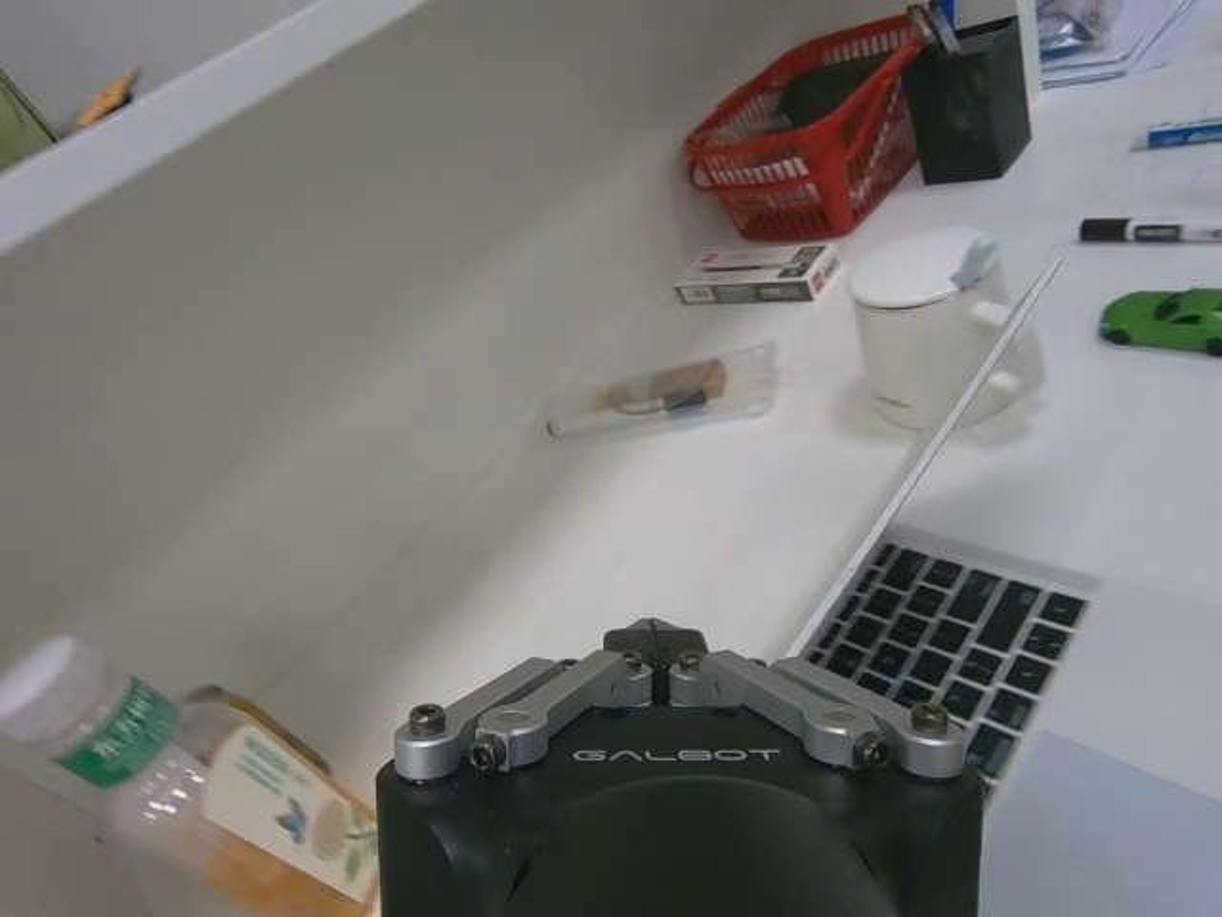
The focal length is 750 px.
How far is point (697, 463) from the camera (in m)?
0.545
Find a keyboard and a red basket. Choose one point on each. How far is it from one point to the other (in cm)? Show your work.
Keyboard: at (969, 639), depth: about 35.0 cm
Red basket: at (808, 182), depth: about 66.0 cm
Gap across the image: about 33.2 cm
Depth gap = 66.0 - 35.0 = 31.0 cm
Straight-line distance = sqrt(gap across the image^2 + depth gap^2) = sqrt(33.2^2 + 31.0^2) = 45.4 cm
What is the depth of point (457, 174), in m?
0.597
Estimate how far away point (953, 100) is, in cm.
63.3
